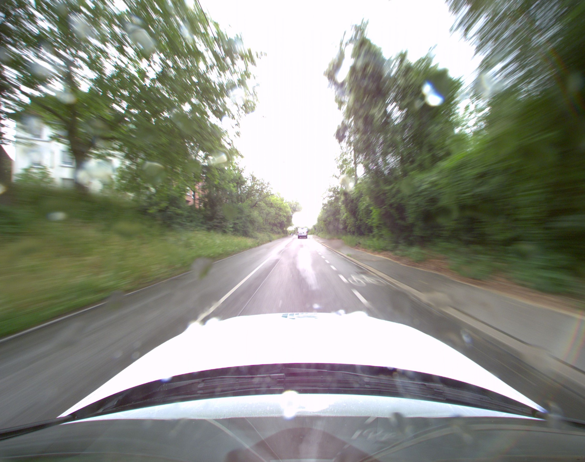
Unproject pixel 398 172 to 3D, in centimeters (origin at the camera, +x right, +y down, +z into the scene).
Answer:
(499, -274, 1069)

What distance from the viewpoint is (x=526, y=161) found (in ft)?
13.7

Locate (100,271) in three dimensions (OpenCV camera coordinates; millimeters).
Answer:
(-6150, 1299, 6878)

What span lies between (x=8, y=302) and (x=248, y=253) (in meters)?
13.5

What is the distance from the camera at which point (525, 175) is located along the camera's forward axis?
4.43 meters

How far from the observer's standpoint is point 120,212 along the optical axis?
12.7 m

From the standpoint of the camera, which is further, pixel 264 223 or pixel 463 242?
pixel 264 223

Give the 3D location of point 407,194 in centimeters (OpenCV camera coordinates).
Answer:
(469, -145, 925)

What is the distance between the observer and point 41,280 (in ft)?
16.6

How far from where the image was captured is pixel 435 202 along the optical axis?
26.9 ft

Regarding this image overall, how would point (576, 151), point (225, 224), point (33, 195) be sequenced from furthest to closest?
point (225, 224) > point (33, 195) > point (576, 151)

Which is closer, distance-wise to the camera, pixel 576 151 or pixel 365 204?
pixel 576 151

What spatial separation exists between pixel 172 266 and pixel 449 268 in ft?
34.5

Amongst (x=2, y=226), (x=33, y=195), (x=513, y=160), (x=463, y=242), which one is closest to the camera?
(x=513, y=160)

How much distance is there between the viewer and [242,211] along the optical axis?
1089 inches

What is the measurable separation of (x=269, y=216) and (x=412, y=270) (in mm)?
46585

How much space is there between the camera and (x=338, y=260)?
11.2 m

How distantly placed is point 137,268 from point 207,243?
23.6ft

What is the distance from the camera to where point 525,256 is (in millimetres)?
4540

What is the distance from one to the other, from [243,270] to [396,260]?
646 centimetres

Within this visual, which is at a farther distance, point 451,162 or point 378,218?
point 378,218

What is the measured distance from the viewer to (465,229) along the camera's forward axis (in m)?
8.16

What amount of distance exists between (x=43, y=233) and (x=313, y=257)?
10.9 m
